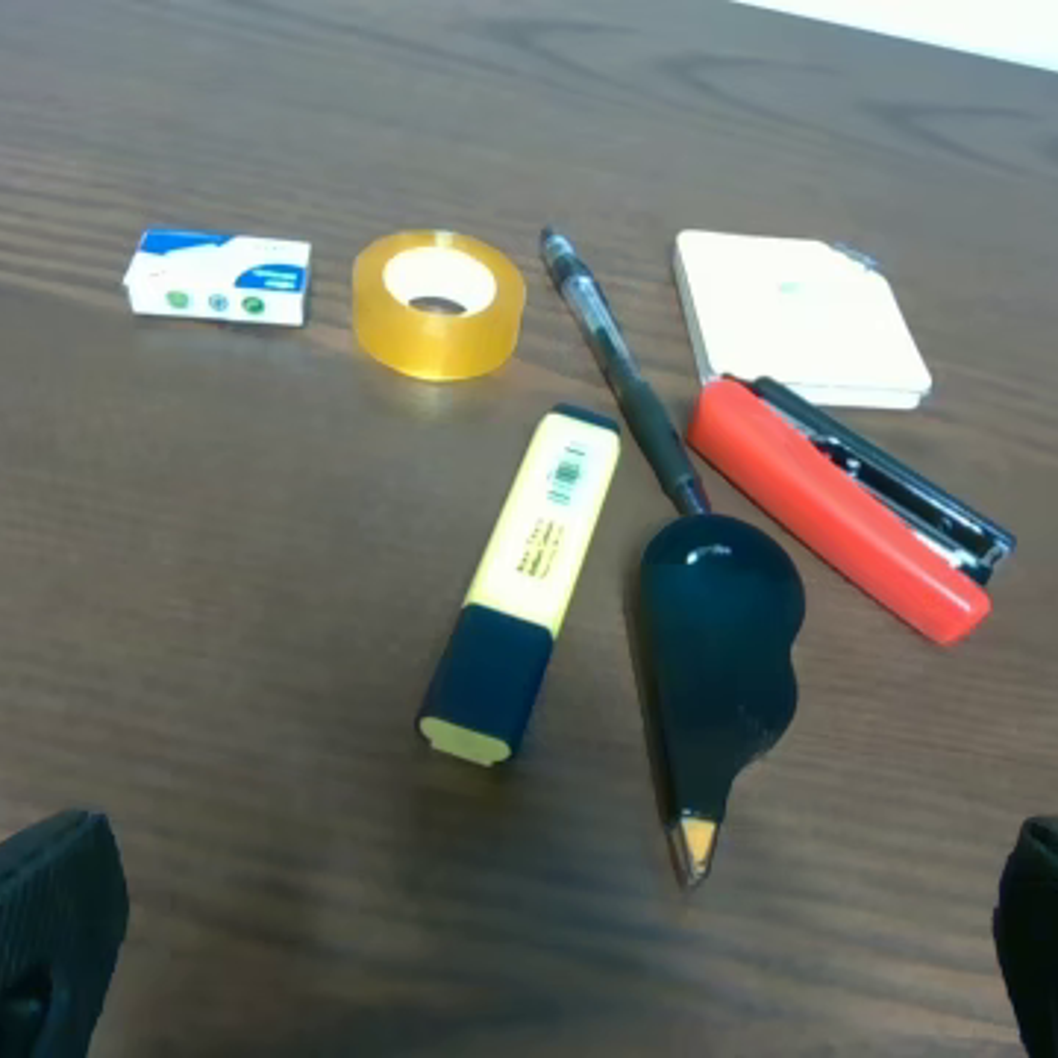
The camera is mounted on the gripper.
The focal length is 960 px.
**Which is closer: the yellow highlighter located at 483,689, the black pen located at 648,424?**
the yellow highlighter

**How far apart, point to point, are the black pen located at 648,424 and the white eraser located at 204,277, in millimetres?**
144 mm

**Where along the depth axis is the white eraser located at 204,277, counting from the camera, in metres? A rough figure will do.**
0.29 m

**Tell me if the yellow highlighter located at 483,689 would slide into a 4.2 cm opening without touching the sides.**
yes

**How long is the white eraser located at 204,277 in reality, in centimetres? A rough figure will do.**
5 cm

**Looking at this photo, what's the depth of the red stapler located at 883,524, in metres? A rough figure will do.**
0.27 m

